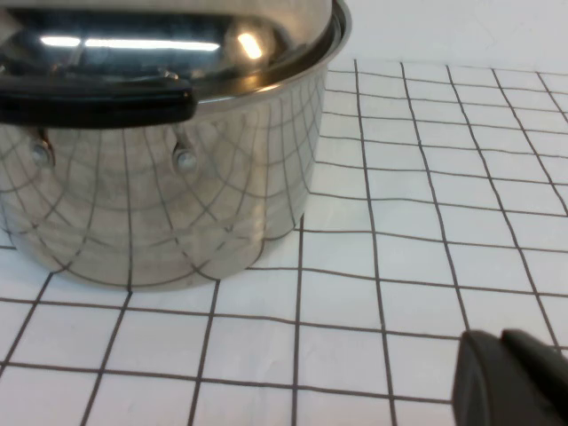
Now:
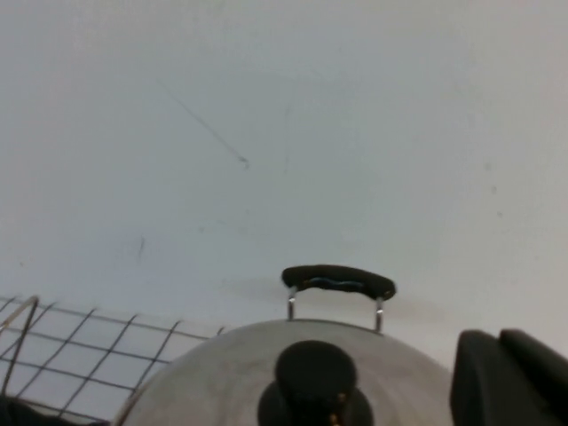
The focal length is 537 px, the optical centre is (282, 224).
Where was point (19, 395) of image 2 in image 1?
out of view
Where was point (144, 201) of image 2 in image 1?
out of view
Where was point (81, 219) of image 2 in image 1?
out of view
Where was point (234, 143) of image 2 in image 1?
out of view
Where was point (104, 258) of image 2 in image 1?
out of view
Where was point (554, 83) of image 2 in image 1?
out of view
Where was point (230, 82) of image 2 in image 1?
out of view
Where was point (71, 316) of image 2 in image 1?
out of view
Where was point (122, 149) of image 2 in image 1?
out of view
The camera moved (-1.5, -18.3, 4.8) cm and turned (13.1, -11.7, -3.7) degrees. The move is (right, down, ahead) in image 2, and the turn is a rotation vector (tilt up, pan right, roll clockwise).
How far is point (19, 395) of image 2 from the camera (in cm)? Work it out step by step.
Same point in image 1: out of view, so can't triangulate
Depth by eye ~ 46.9 cm
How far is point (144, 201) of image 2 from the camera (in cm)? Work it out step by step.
Same point in image 1: out of view, so can't triangulate
Depth by eye ~ 51.5 cm
